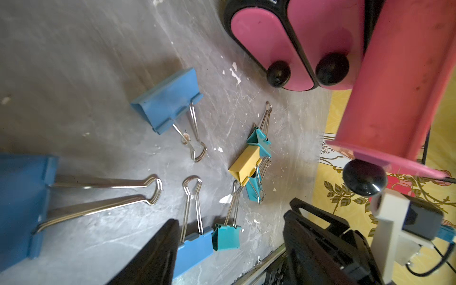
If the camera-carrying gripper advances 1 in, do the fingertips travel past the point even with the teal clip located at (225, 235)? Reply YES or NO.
NO
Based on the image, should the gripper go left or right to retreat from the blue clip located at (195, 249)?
Right
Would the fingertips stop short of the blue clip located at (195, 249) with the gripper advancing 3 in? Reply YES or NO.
NO
